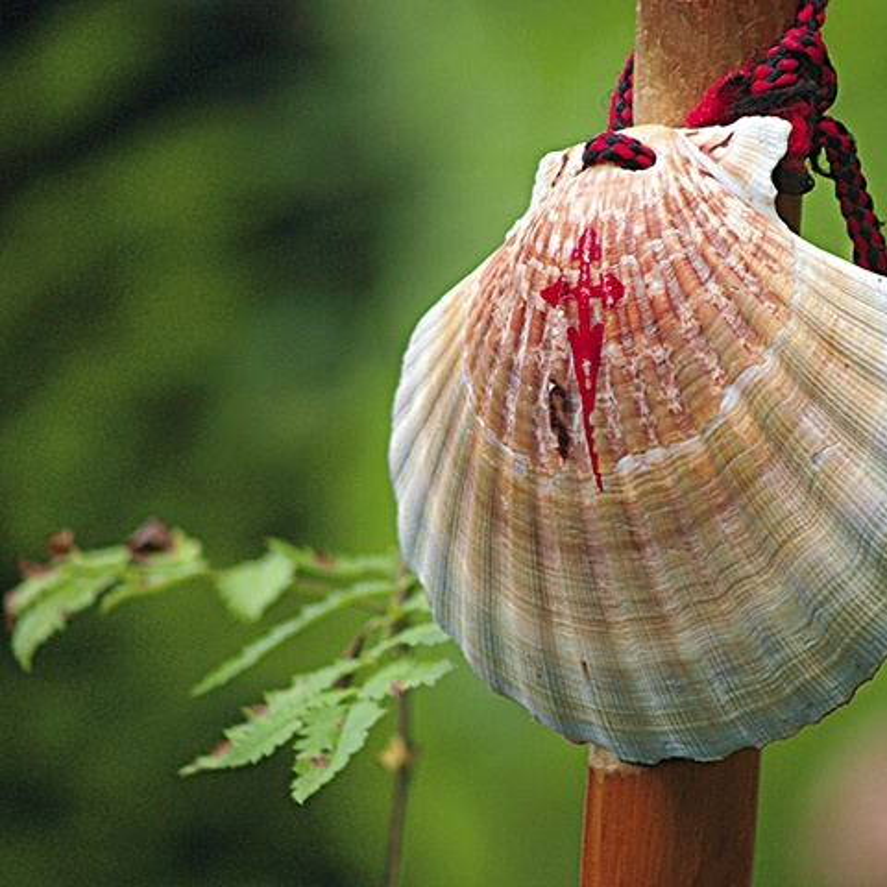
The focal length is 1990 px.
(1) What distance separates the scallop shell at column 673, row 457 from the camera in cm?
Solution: Depth: 32 cm.
